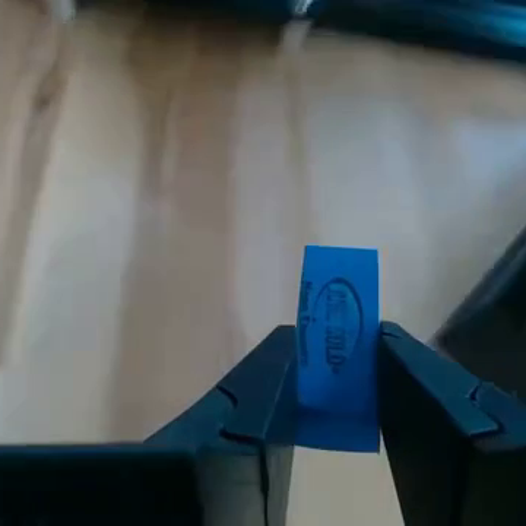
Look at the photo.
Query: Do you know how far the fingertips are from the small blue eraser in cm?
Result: Roughly 1.1 centimetres.
